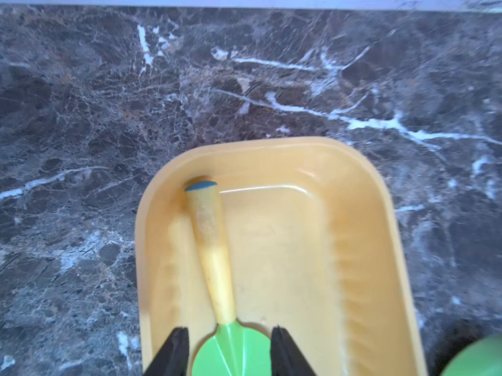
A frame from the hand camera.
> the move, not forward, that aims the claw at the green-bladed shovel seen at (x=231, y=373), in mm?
right: 2 mm and down: 103 mm
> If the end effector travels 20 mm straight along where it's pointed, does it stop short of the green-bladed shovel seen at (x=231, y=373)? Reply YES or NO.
YES
